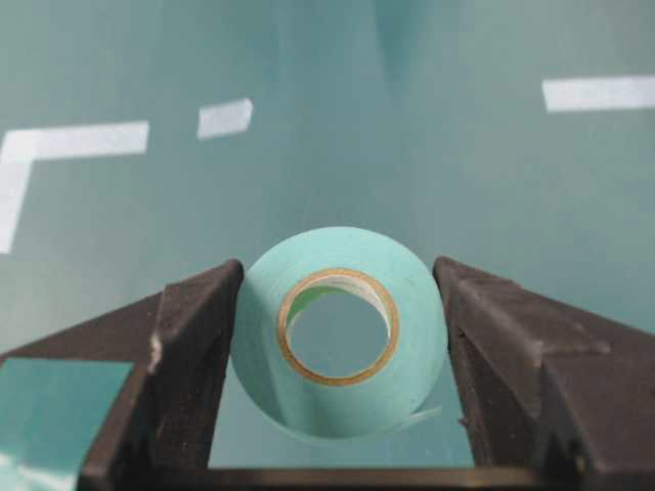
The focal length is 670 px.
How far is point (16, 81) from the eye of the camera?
35.2cm

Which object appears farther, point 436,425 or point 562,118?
point 562,118

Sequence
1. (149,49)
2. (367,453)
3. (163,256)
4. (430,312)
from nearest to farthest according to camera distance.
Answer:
(430,312)
(367,453)
(163,256)
(149,49)

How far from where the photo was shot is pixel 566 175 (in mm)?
294

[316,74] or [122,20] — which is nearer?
[316,74]

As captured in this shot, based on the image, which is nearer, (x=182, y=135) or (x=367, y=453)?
(x=367, y=453)

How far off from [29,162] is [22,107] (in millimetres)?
37

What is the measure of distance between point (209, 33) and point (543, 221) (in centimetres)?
20.0

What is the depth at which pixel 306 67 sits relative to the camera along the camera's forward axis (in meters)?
0.337

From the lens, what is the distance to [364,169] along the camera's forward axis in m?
0.306

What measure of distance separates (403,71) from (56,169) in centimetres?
17.7

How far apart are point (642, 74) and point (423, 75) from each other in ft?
0.339

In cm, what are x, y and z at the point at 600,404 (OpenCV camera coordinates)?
(3.3, 1.8, 7.9)

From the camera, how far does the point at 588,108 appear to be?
0.310 meters

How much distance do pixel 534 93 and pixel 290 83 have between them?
4.68 inches

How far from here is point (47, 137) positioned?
0.332 metres

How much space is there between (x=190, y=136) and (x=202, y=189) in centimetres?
3.2

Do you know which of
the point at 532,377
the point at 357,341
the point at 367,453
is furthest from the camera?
the point at 357,341

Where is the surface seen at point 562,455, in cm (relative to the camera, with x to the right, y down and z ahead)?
(3.3, 2.7, 9.1)

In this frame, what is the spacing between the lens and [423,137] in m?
0.311

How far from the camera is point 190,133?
12.79 inches

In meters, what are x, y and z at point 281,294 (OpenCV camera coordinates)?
(-0.010, 0.009, 0.157)

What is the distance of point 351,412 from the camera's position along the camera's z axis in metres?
0.144
